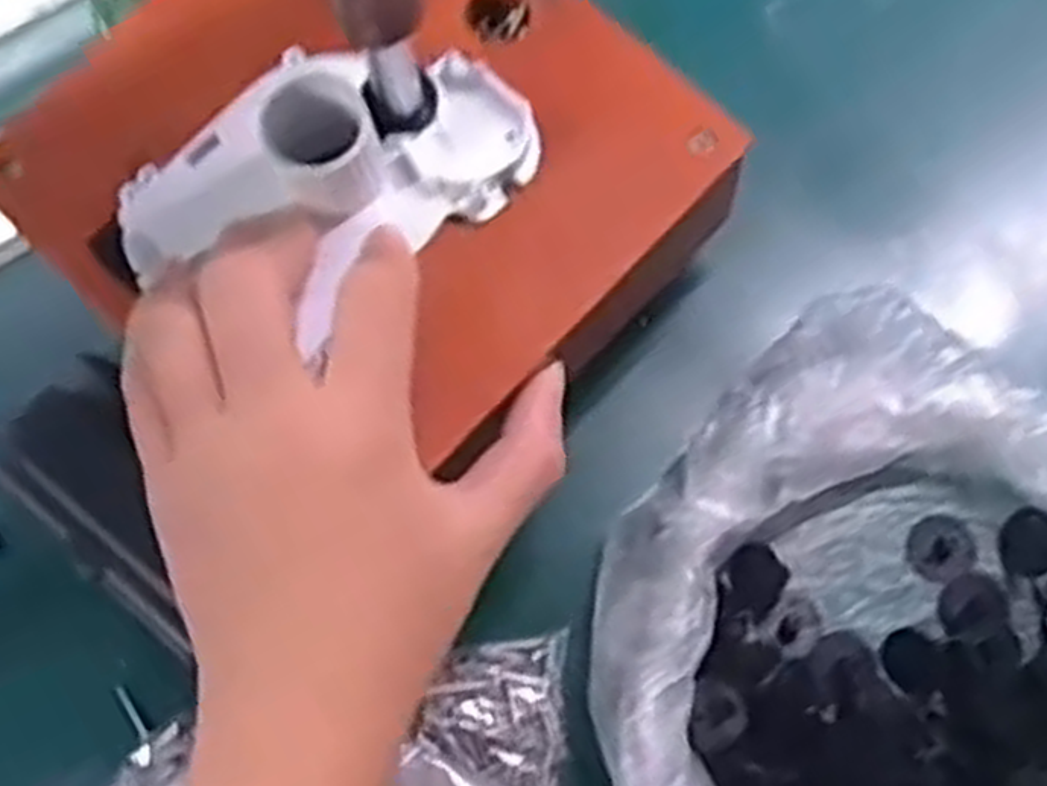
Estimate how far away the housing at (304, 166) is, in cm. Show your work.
Opposite edges: (122, 246), (541, 141)
Actual size: about 10.9 cm
Size in the image = sqrt((541 - 122)^2 + (246 - 141)^2) = 432 px
Focal length: about 1220 px
Distance = focal length * actual size / size in the image = 1220 * 10.9 / 432 = 30.8 cm
